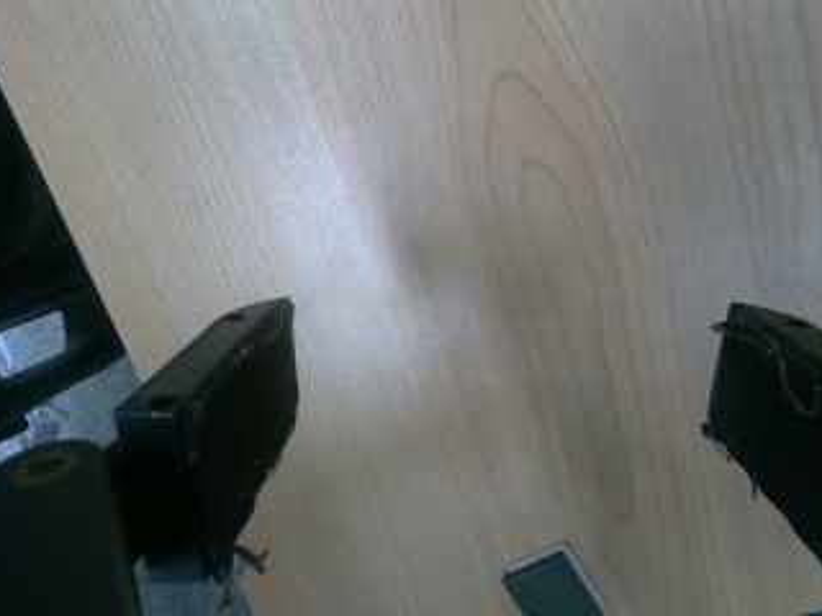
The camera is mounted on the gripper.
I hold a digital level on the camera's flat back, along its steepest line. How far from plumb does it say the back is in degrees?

73°.

